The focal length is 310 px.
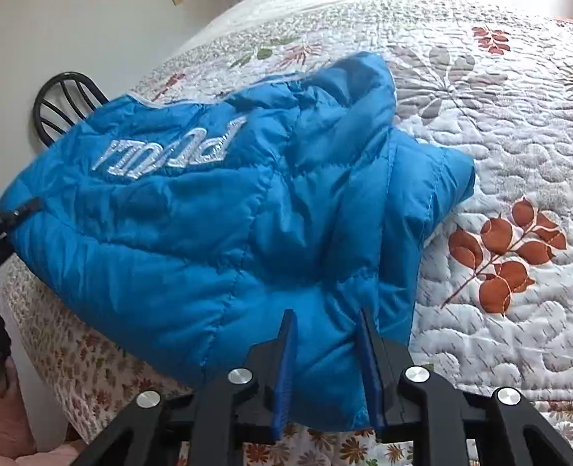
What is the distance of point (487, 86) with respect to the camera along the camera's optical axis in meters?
0.23

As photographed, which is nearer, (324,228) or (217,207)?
(324,228)

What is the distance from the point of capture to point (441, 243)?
0.17 m

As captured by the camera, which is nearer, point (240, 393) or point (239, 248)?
point (240, 393)

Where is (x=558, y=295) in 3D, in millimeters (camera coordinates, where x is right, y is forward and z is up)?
(149, 117, -35)

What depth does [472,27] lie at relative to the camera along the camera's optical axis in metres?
0.30

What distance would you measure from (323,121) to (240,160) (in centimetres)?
5.8

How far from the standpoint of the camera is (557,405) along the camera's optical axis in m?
0.09

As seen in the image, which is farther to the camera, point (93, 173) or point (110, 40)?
point (110, 40)

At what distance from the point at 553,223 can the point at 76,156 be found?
0.46 m

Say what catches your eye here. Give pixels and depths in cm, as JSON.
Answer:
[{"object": "jacket", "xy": [206, 229], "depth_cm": 17.2}]

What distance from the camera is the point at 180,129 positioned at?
25.7cm

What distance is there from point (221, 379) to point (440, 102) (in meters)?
0.27

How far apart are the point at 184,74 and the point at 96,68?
93.6cm

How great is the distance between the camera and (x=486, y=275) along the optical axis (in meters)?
0.14

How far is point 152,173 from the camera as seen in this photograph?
0.720 ft

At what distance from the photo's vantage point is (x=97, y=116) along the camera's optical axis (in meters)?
0.35

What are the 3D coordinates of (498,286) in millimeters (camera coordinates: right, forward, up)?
(116, 138, -29)
